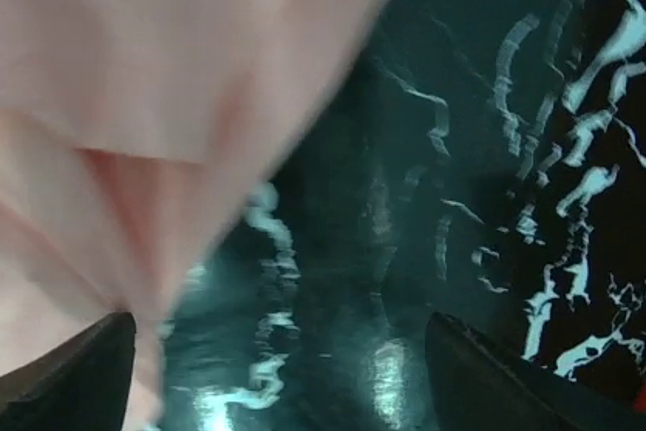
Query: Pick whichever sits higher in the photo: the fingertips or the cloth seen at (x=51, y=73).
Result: In the photo, the cloth seen at (x=51, y=73) appears higher than the fingertips.
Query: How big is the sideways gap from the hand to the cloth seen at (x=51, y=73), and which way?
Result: Roughly 53 mm left for the cloth seen at (x=51, y=73).
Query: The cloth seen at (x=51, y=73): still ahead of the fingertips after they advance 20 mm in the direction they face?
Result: yes
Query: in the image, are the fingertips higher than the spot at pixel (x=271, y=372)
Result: Yes.
